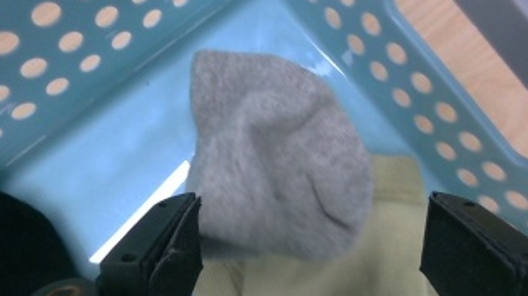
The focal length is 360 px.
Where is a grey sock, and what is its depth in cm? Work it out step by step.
Position in the image: (281, 179)
Edges: (277, 253), (283, 61)
Size in the image = sqrt((283 - 277)^2 + (253 - 61)^2) = 192 px
Actual size: about 7.3 cm
Distance from the camera = focal length * actual size / size in the image = 360 * 7.3 / 192 = 13.7 cm
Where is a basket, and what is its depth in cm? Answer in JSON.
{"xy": [59, 124], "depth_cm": 15.3}
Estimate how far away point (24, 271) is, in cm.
13.3
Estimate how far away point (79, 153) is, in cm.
15.5
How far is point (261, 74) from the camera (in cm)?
13.9
